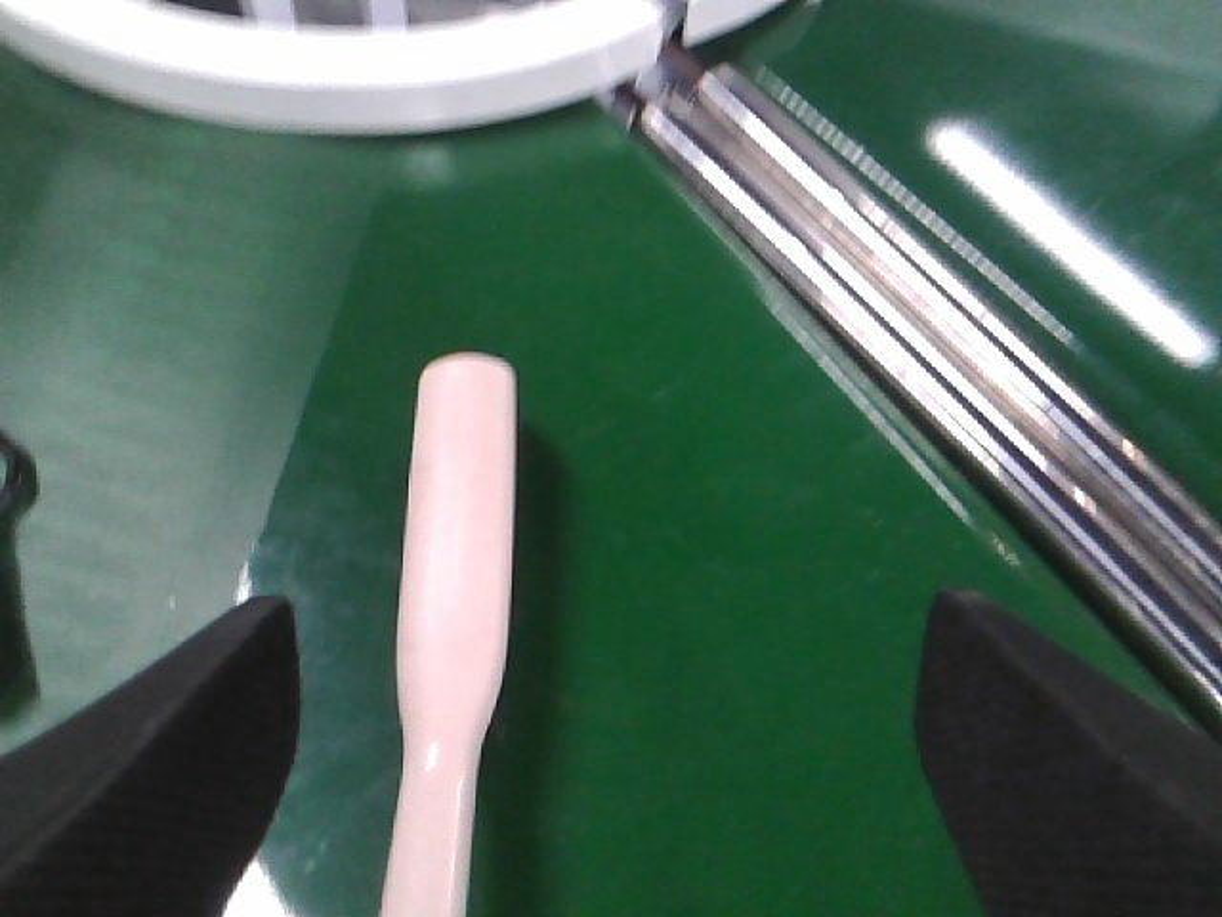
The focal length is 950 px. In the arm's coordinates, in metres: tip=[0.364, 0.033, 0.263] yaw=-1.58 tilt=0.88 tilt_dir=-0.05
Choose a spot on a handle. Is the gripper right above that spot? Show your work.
Handle: pixel (461, 486)
Where the gripper would land: (550, 858)
Offset right in the picture ≈ -0.039 m
Offset up in the picture ≈ 0.119 m
Picture right, in the arm's axes = (cos(yaw), sin(yaw)) = (cos(-1.58), sin(-1.58)) = (-0.009, -1.000)
Picture up, in the arm's axes = (-sin(yaw), cos(yaw)) = (1.000, -0.009)
Move = offset right × picture right + offset up × picture up = -0.039 × (-0.009, -1.000) + 0.119 × (1.000, -0.009) = (0.119, 0.038) m
Target = tip + move = (0.364, 0.033) + (0.119, 0.038) = (0.483, 0.071) m
Distance to move = √(0.119² + 0.038²) = 0.125 m
Lined up (within 0.02 m)? 0.125 ≥ 0.02, so no
